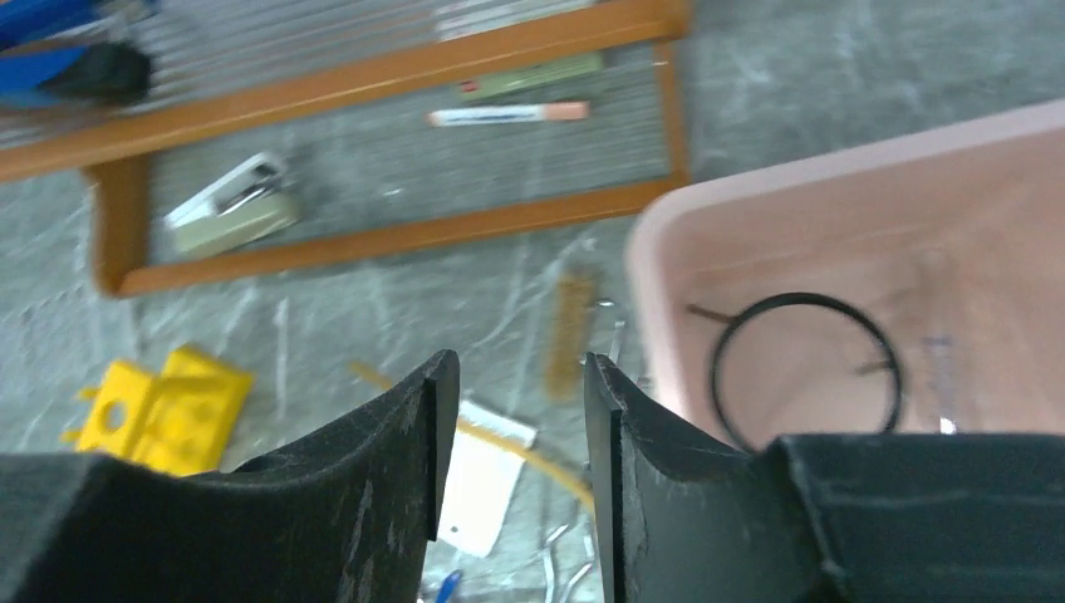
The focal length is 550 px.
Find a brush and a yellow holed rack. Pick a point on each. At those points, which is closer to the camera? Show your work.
Brush: at (574, 294), depth ~ 39.8 cm
Yellow holed rack: at (197, 402), depth ~ 43.8 cm
Comparison: 39.8 < 43.8
Closer: brush
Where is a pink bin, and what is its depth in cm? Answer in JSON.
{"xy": [907, 225], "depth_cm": 31.4}
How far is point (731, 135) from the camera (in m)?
0.392
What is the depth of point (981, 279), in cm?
31.7
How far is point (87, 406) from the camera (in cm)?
48.3
